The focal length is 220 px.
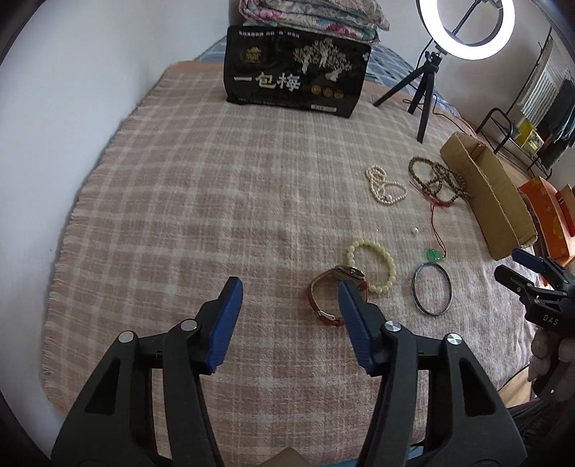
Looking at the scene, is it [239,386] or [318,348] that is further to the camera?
[318,348]

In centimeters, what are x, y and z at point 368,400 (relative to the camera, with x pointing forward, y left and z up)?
(15.8, -7.9, -17.2)

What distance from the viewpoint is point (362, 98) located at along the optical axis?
428mm

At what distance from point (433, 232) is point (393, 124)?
10.22 inches

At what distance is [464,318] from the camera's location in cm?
20.4

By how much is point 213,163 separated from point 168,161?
6.5 centimetres

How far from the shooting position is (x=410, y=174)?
316mm

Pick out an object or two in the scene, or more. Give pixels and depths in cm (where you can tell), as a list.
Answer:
- checked blanket (215, 200): 23.9 cm
- black snack bag (295, 72): 30.5 cm
- cream bead bracelet (373, 266)
- red-strapped watch (331, 294): 21.0 cm
- pearl necklace (384, 187)
- dark bangle (431, 289)

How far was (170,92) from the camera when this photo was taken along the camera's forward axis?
1.147ft

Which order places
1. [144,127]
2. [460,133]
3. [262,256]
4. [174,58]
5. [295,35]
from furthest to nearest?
1. [174,58]
2. [460,133]
3. [144,127]
4. [295,35]
5. [262,256]

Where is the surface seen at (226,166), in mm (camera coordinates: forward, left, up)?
(266, 78, 76)

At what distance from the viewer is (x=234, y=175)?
260 millimetres

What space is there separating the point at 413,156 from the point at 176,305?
424 mm

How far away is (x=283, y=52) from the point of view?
275mm

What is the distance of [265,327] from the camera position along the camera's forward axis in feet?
0.608

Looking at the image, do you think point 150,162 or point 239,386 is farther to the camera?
point 150,162

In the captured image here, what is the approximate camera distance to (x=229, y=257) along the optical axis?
212mm

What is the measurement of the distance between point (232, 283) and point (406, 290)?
0.667 feet
